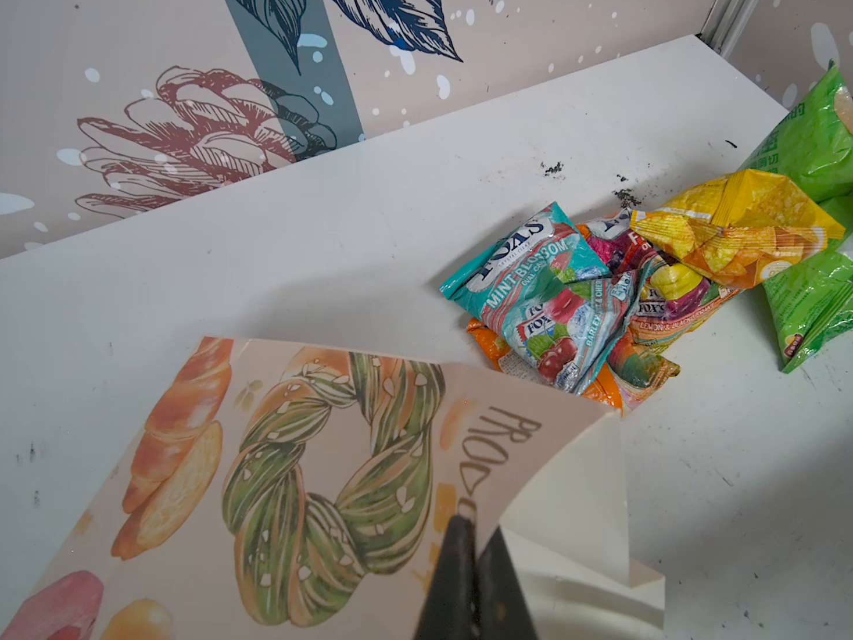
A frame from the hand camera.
If the photo were rotated 180 degrees, which side of the teal packet located at 540,288 would the yellow packet located at 741,227 be on, left or right?
A) right
B) left
B)
If the yellow packet located at 741,227 is dragged toward the teal packet located at 540,288, which side of the yellow packet located at 741,227 leads, left or right?
A) right
B) left
B)
